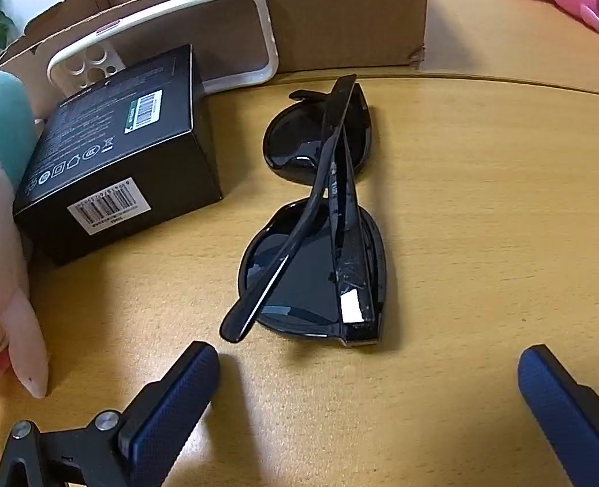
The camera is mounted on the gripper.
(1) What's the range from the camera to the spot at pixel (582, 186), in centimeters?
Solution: 13.1
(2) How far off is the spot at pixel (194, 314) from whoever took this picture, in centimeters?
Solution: 13.5
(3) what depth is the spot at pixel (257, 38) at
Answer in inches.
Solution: 7.1
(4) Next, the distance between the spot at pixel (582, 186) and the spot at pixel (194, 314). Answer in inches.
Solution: 7.3
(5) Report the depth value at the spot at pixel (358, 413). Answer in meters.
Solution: 0.107
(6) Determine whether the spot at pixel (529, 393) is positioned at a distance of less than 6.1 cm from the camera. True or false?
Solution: False.
